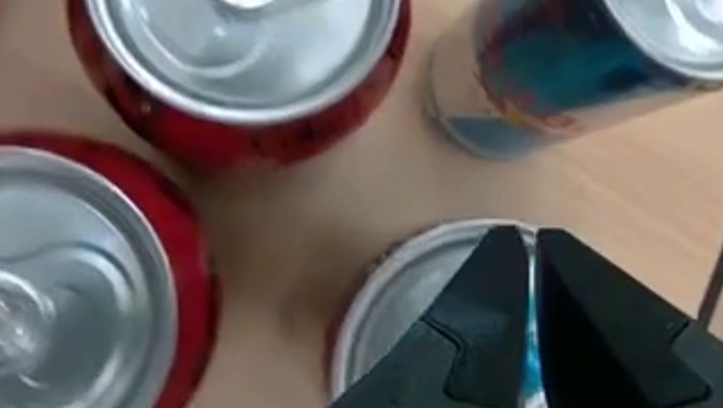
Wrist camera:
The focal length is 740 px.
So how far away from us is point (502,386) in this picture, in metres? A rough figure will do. The camera is 0.06 metres from point (502,386).
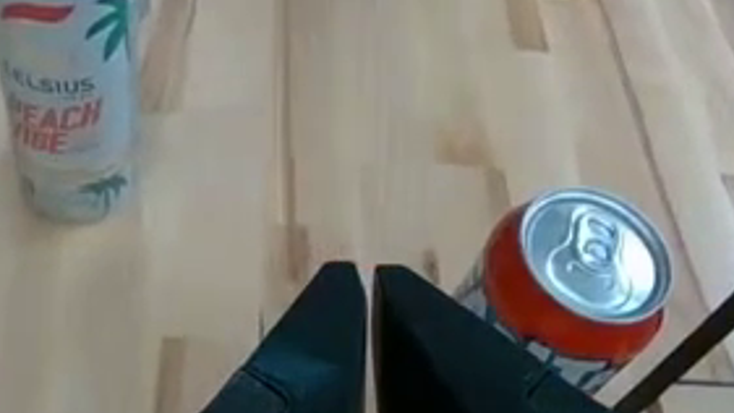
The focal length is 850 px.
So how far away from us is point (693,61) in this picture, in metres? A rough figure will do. The camera is 0.56 metres from point (693,61).
